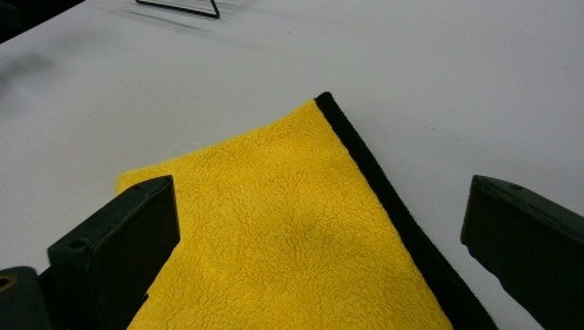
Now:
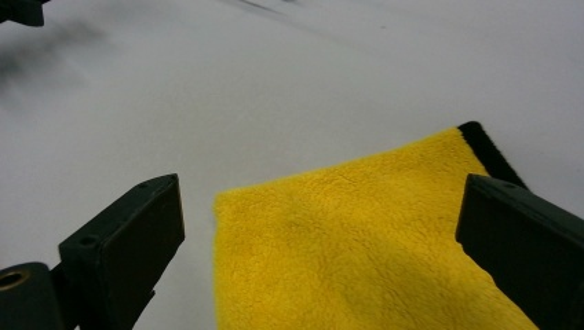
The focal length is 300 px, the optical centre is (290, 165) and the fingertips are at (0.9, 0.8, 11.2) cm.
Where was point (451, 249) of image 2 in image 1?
[302, 195]
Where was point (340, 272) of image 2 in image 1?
[209, 224]
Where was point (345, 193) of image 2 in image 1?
[225, 163]
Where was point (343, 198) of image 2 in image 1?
[223, 167]
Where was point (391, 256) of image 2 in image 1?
[253, 206]
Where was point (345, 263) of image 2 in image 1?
[213, 216]
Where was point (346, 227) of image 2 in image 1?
[221, 189]
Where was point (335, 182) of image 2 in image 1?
[217, 155]
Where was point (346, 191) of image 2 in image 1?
[226, 162]
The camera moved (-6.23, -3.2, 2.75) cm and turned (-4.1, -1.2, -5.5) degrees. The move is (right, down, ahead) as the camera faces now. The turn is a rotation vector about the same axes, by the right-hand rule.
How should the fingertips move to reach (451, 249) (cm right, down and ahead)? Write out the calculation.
Match in image 1: (302, 195)
Lens distortion: small
Corrected for the turn = (302, 195) rotated by (4.1, 1.2, 5.5) degrees = (306, 175)
Parallax in x = 306 - 451 = -145 px
Pixels from centre = 306 - 290 = 16 px
Depth = (focal length * move right - pixels from centre * move ahead) / parallax = (300 * (-6.23) - 16 * 2.75) / (-145) = (-1869 - 44) / (-145) = -1913 / (-145) = 13.2 cm
Right of the camera = (x - centre x) * depth / focal length = (451 - 290) * 13.2 / 300 = 7.1 cm
Down from the camera = (y - centre y) * depth / focal length = (249 - 165) * 13.2 / 300 = 3.7 cm
From the fingertips = (right, down, depth) - fingertips = (7.1, 3.7, 13.2) - (0.9, 0.8, 11.2) = (6.2, 2.9, 2.0) cm
Is that point where the fingertips would close? no
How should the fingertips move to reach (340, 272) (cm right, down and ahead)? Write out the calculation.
Match in image 1: (209, 224)
Lens distortion: small
Corrected for the turn = (209, 224) rotated by (4.1, 1.2, 5.5) degrees = (212, 194)
Parallax in x = 212 - 340 = -128 px
Pixels from centre = 212 - 290 = -78 px
Depth = (focal length * move right - pixels from centre * move ahead) / parallax = (300 * (-6.23) - (-78) * 2.75) / (-128) = (-1869 - (-214.5)) / (-128) = -1654.5 / (-128) = 12.9 cm
Right of the camera = (x - centre x) * depth / focal length = (340 - 290) * 12.9 / 300 = 2.1 cm
Down from the camera = (y - centre y) * depth / focal length = (272 - 165) * 12.9 / 300 = 4.6 cm
From the fingertips = (right, down, depth) - fingertips = (2.1, 4.6, 12.9) - (0.9, 0.8, 11.2) = (1.2, 3.8, 1.7) cm
Is that point where the fingertips would close? no
